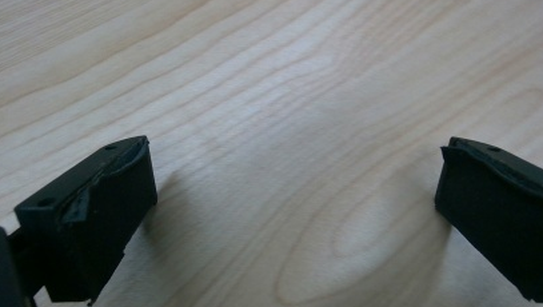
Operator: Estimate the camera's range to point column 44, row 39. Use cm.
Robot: Estimated at 12.5 cm.
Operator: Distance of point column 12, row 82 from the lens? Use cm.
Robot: Maybe 11.7 cm.
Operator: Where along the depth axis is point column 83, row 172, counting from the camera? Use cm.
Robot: Somewhere near 6.5 cm.
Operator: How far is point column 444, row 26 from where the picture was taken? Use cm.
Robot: Roughly 12.5 cm.
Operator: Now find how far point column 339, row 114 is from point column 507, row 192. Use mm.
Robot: That's roughly 58 mm.
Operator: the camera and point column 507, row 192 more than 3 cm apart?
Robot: yes
